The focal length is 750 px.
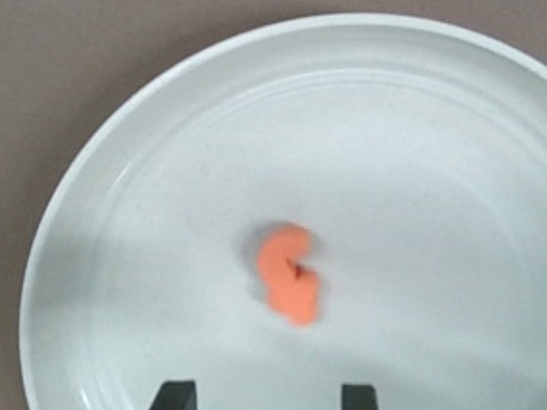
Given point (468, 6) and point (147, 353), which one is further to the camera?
point (147, 353)

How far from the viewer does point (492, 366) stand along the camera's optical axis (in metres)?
0.244

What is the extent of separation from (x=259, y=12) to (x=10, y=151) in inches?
3.48

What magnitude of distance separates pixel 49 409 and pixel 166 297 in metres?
0.048

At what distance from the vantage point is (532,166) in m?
0.222

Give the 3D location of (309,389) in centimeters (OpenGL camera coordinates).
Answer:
(1.2, -6.1, -24.9)

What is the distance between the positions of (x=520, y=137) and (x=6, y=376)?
183mm

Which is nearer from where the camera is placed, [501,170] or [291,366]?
[501,170]

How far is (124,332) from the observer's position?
24.1 centimetres

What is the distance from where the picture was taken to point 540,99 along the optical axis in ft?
0.688

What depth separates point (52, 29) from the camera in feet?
0.742

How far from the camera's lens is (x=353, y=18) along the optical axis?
200 millimetres

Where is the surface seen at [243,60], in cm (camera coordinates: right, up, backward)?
(-0.8, 4.1, -20.9)

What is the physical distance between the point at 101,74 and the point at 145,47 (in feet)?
0.053

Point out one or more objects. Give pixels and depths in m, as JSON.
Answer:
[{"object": "beige plate", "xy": [355, 99], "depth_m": 0.222}]

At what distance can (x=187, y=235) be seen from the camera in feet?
0.770

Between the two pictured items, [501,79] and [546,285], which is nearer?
[501,79]

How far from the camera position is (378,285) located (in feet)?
0.784
